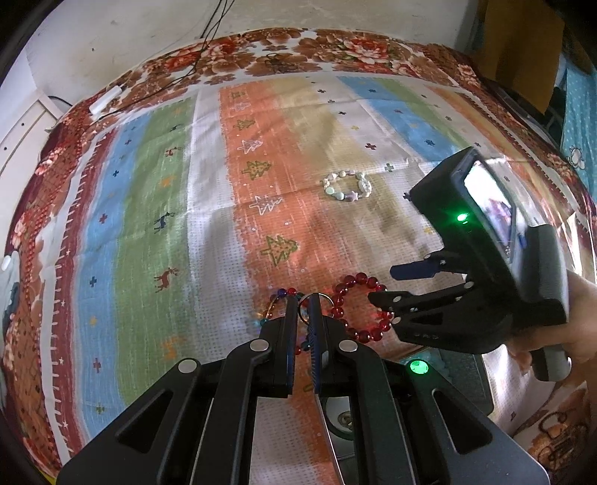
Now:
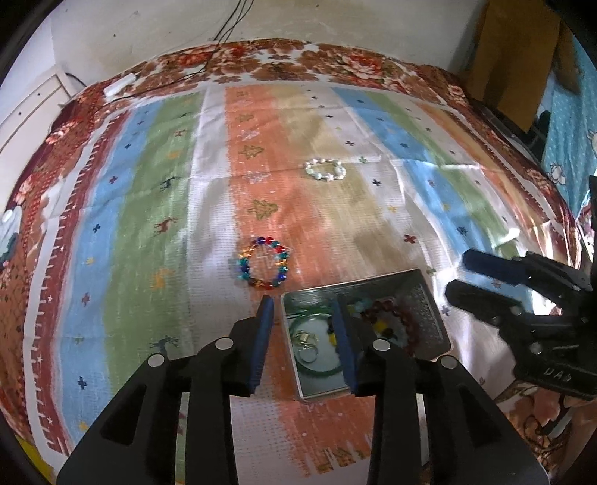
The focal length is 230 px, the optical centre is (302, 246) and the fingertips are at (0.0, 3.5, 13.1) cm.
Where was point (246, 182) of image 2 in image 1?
[255, 212]
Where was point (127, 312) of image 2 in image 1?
[143, 385]
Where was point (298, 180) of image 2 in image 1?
[317, 204]
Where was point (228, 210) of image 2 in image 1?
[237, 254]
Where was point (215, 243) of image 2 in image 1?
[227, 301]
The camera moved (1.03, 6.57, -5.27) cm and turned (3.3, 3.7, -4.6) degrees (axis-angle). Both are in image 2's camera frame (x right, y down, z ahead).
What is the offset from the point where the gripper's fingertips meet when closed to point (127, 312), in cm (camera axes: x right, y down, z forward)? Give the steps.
In image 1: (143, 385)
Lens distortion: too large to triangulate
Depth by eye ≈ 19.9 cm
Right of the camera ≈ -20.1 cm
Down from the camera ≈ 7.6 cm
Offset = (right, down, depth) - fingertips = (-20.1, 7.6, 19.9) - (0.0, 3.5, 13.1) = (-20.1, 4.1, 6.8) cm
Would the fingertips close on that exact spot? no
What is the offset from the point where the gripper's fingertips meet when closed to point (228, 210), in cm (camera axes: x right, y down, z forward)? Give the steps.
In image 1: (237, 254)
Lens distortion: small
With the camera's turn undone = (237, 254) rotated by (-3.3, -3.7, 4.6) degrees = (219, 262)
Shift in y = 262 - 210 = 52 px
Pixels from centre = 262 - 246 = 16 px
Depth = (focal length · move down - pixels from centre · move ahead) / shift = (230 · 6.57 - 16 · (-5.27)) / 52 = (1511.1 - (-84.32)) / 52 = 1595.42 / 52 = 30.7 cm
Right of the camera ≈ -10.3 cm
Down from the camera ≈ -5.1 cm
Offset = (right, down, depth) - fingertips = (-10.3, -5.1, 30.7) - (0.0, 3.5, 13.1) = (-10.3, -8.6, 17.6) cm
Would the fingertips close on that exact spot? no
